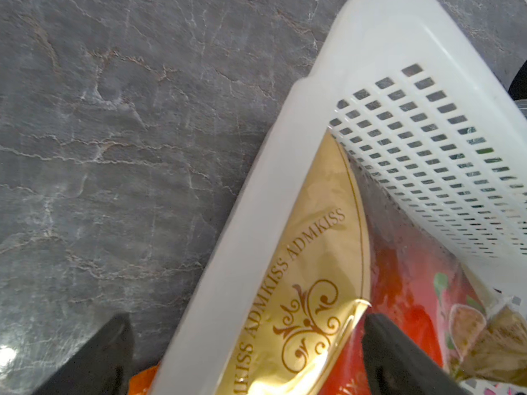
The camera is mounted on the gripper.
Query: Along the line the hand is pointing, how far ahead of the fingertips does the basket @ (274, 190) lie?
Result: 12 mm.
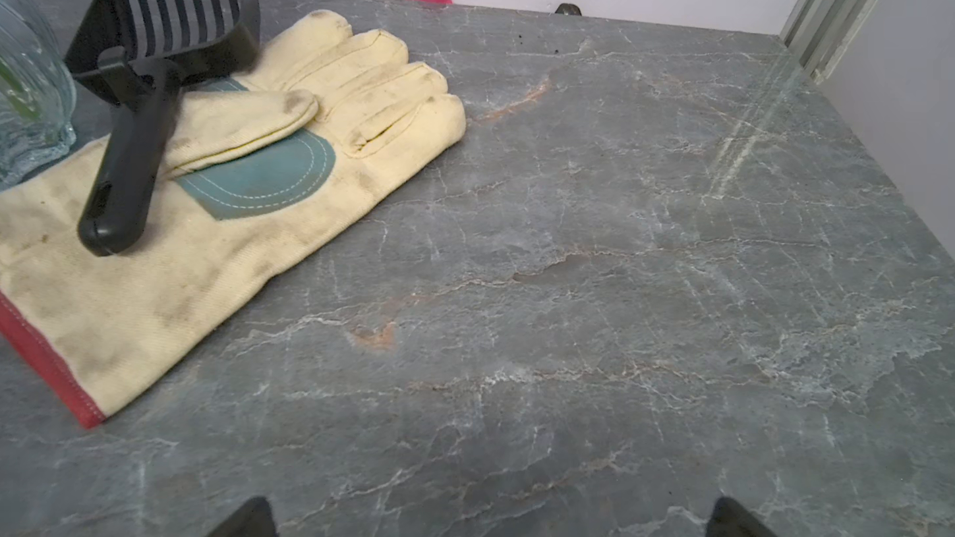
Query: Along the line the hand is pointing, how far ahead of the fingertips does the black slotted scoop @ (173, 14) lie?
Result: 251 mm.
